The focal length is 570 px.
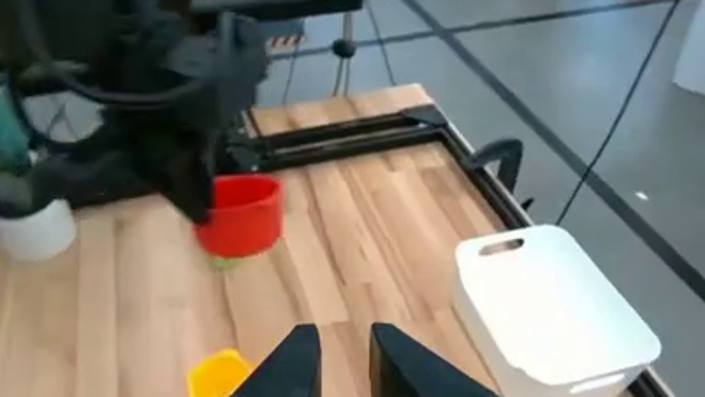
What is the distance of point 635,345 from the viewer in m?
0.562

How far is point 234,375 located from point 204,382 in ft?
0.104

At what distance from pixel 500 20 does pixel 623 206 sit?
1643 mm

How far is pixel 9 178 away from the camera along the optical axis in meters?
0.651

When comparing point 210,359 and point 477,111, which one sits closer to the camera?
point 210,359

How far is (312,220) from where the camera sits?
803mm

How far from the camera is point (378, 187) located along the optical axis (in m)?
0.865

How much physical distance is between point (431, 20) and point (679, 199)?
1784mm

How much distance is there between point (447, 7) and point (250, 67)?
3.426 m

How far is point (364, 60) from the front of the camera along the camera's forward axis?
3.023m

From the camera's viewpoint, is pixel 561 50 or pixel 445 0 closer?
pixel 561 50

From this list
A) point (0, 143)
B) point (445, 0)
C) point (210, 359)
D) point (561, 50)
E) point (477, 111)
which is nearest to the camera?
point (210, 359)

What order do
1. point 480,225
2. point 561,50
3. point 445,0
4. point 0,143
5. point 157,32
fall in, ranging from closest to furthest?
point 157,32, point 0,143, point 480,225, point 561,50, point 445,0

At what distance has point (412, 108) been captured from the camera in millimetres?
1001

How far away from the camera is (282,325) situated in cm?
66.0

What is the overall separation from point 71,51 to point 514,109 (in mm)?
2549

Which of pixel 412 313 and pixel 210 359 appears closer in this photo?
pixel 210 359

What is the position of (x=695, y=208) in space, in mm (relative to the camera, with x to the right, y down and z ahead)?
(1193, 41, 2123)

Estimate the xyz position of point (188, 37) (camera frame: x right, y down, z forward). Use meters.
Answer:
(-0.102, -0.099, 0.352)

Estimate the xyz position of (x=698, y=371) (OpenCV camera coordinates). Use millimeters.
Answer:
(930, 471, 1594)

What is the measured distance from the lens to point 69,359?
2.010 feet

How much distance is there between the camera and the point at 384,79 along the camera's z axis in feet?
9.419

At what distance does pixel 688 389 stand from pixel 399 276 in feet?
4.062
